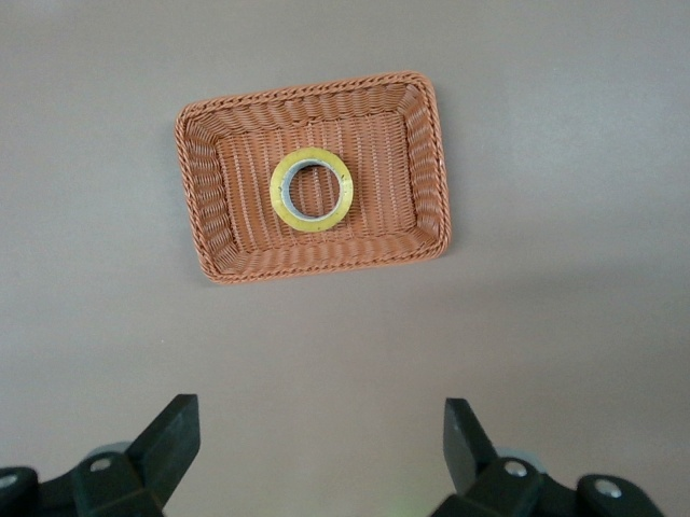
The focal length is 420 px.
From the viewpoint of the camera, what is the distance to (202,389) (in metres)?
0.664

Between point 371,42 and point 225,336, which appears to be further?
point 225,336

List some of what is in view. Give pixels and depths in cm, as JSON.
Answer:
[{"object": "tape", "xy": [312, 190], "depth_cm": 61.1}]

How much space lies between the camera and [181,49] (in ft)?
1.941

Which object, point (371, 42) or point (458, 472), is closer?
point (458, 472)

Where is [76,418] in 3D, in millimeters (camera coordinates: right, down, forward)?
(-445, 254, 677)

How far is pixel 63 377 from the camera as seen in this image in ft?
2.187

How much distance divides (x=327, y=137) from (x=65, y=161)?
393 millimetres

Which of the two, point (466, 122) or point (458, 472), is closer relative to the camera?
point (458, 472)

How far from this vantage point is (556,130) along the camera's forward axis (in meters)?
0.595

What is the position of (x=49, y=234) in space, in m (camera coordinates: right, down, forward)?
(-0.458, -0.044, 0.634)

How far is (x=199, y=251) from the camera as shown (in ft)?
1.876

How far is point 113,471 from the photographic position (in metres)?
0.105

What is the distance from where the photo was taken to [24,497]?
97 millimetres

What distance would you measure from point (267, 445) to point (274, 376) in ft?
0.391

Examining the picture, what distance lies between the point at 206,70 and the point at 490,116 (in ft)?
1.349

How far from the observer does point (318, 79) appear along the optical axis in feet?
1.946

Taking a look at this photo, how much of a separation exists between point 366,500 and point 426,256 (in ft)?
1.388
